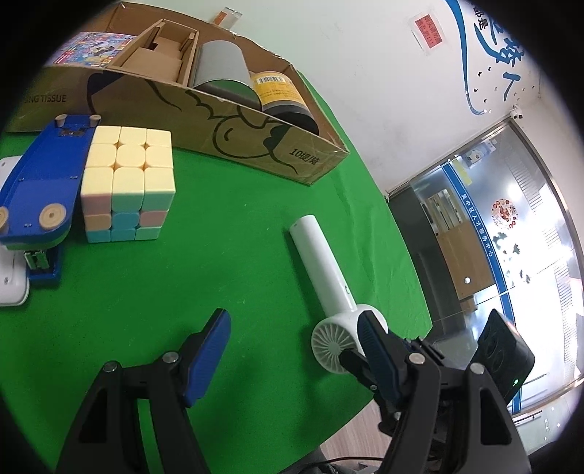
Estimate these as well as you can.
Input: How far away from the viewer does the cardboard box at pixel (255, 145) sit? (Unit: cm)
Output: I'd say 20.7 centimeters.
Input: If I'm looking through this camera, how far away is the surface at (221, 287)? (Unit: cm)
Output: It's roughly 16.3 centimeters from the lens.
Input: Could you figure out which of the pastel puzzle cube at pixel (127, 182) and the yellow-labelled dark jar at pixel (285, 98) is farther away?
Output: The yellow-labelled dark jar sits farther back.
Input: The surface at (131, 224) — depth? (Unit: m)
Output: I'd say 0.109 meters.
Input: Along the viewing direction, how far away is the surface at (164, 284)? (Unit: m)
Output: It's about 0.133 meters away.
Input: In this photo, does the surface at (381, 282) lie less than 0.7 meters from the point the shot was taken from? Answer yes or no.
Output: yes
